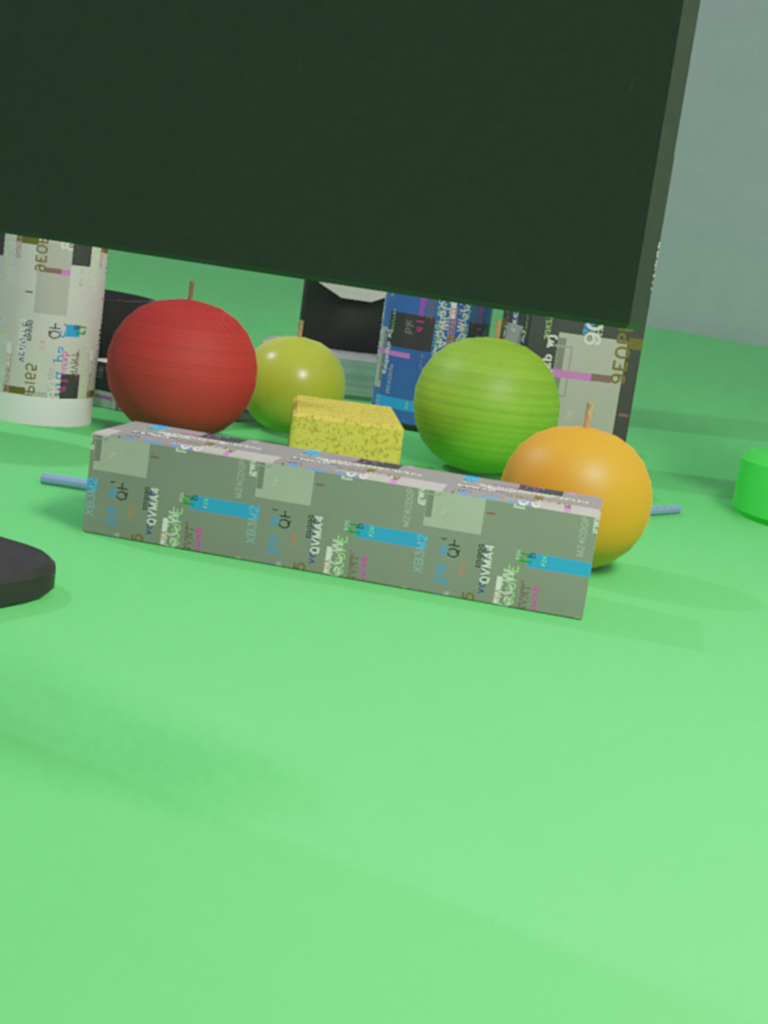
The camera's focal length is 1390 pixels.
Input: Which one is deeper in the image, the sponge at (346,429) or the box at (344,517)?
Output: The sponge.
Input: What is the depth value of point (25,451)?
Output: 652 mm.
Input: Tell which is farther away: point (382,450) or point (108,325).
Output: Point (108,325).
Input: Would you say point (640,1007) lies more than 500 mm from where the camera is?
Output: Nope.
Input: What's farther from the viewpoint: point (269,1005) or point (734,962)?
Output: Point (734,962).
